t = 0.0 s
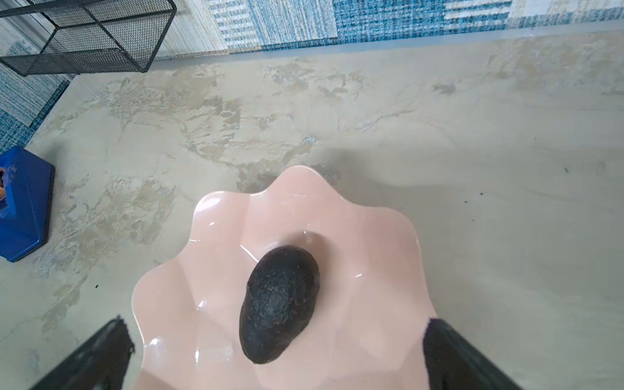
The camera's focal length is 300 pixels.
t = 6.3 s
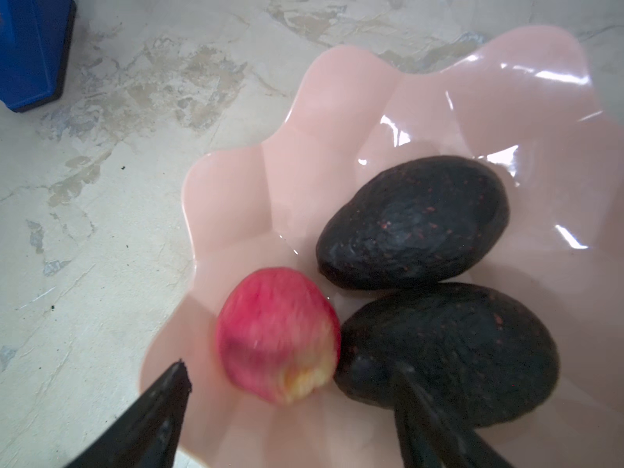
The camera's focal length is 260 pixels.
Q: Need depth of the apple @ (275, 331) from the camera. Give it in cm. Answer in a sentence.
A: The depth at the apple @ (275, 331) is 10.8 cm.
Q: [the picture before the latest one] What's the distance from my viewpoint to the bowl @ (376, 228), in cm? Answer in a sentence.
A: Seen from the camera, the bowl @ (376, 228) lies at a depth of 24.9 cm.
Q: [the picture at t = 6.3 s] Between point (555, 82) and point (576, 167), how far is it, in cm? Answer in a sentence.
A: The segment joining point (576, 167) and point (555, 82) has a length of 4.0 cm.
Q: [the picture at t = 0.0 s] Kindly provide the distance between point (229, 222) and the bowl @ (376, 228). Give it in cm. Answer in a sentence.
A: The segment joining point (229, 222) and the bowl @ (376, 228) has a length of 13.6 cm.
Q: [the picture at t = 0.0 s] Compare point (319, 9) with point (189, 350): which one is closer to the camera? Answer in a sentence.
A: Between point (189, 350) and point (319, 9), the nearer to the camera turns out to be point (189, 350).
